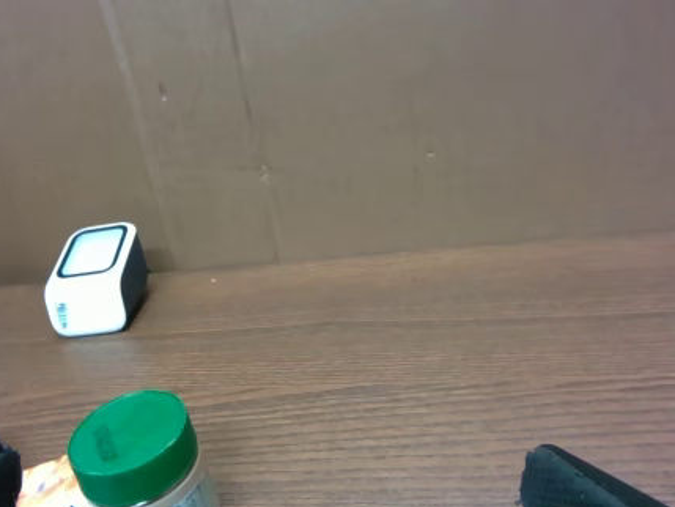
### what is distance of the jar to the camera
10.0 inches.

### If the gripper were to line up with the jar, would it shift left or right?
Left.

